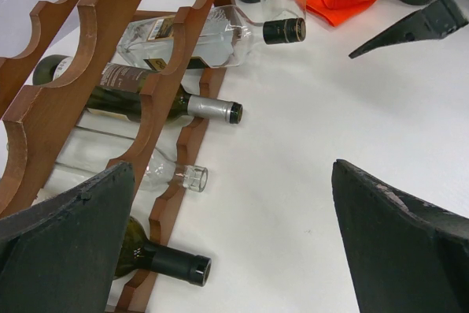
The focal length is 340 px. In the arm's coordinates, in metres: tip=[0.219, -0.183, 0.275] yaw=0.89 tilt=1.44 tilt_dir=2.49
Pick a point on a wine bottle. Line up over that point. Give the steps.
Wine bottle: at (113, 100)
Going straight down, the gripper lands at: (282, 267)
Error right in the image ≈ -0.197 m
Error up in the image ≈ 0.198 m
Image right, in the arm's axes = (cos(yaw), sin(yaw)) = (cos(0.89), sin(0.89)) = (0.629, 0.777)
Image up, in the arm's axes = (-sin(yaw), cos(yaw)) = (-0.777, 0.629)
Move = error right × image right + error up × image up = -0.197 × (0.629, 0.777) + 0.198 × (-0.777, 0.629) = (-0.278, -0.029) m
New position = tip + move = (0.219, -0.183) + (-0.278, -0.029) = (-0.059, -0.212) m
Length of the move = √((-0.278)² + (-0.029)²) = 0.280 m
Lined up to begin with (within 0.02 m)? 0.280 ≥ 0.02, so no
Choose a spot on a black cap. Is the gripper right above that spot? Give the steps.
Black cap: at (282, 31)
Going straight down, the gripper lands at: (282, 267)
Error right in the image ≈ 0.029 m
Error up in the image ≈ 0.250 m
Image right, in the arm's axes = (cos(yaw), sin(yaw)) = (cos(0.89), sin(0.89)) = (0.629, 0.777)
Image up, in the arm's axes = (-sin(yaw), cos(yaw)) = (-0.777, 0.629)
Move = error right × image right + error up × image up = 0.029 × (0.629, 0.777) + 0.250 × (-0.777, 0.629) = (-0.176, 0.180) m
New position = tip + move = (0.219, -0.183) + (-0.176, 0.180) = (0.043, -0.003) m
Length of the move = √((-0.176)² + 0.180²) = 0.252 m
Lined up (within 0.02 m)? 0.252 ≥ 0.02, so no
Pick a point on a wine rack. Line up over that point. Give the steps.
Wine rack: at (27, 104)
Going straight down, the gripper lands at: (282, 267)
Error right in the image ≈ -0.126 m
Error up in the image ≈ 0.055 m
Image right, in the arm's axes = (cos(yaw), sin(yaw)) = (cos(0.89), sin(0.89)) = (0.629, 0.777)
Image up, in the arm's axes = (-sin(yaw), cos(yaw)) = (-0.777, 0.629)
Move = error right × image right + error up × image up = -0.126 × (0.629, 0.777) + 0.055 × (-0.777, 0.629) = (-0.122, -0.063) m
New position = tip + move = (0.219, -0.183) + (-0.122, -0.063) = (0.097, -0.246) m
Length of the move = √((-0.122)² + (-0.063)²) = 0.137 m
Lined up to begin with (within 0.02 m)? 0.137 ≥ 0.02, so no
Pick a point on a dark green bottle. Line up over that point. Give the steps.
Dark green bottle: at (143, 254)
Going straight down, the gripper lands at: (282, 267)
Error right in the image ≈ -0.142 m
Error up in the image ≈ 0.011 m
Image right, in the arm's axes = (cos(yaw), sin(yaw)) = (cos(0.89), sin(0.89)) = (0.629, 0.777)
Image up, in the arm's axes = (-sin(yaw), cos(yaw)) = (-0.777, 0.629)
Move = error right × image right + error up × image up = -0.142 × (0.629, 0.777) + 0.011 × (-0.777, 0.629) = (-0.098, -0.103) m
New position = tip + move = (0.219, -0.183) + (-0.098, -0.103) = (0.121, -0.286) m
Length of the move = √((-0.098)² + (-0.103)²) = 0.142 m
Lined up to begin with (within 0.02 m)? 0.142 ≥ 0.02, so no
